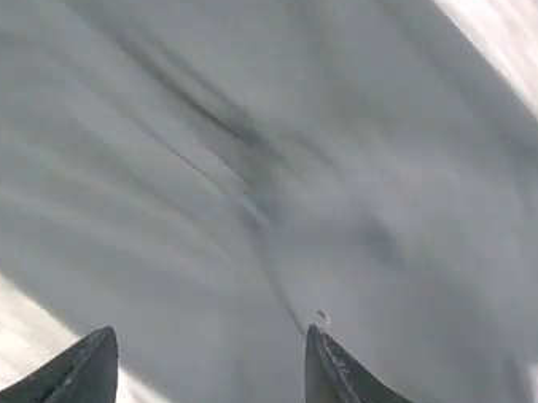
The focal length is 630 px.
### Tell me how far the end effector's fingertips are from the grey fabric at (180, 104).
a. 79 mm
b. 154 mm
b

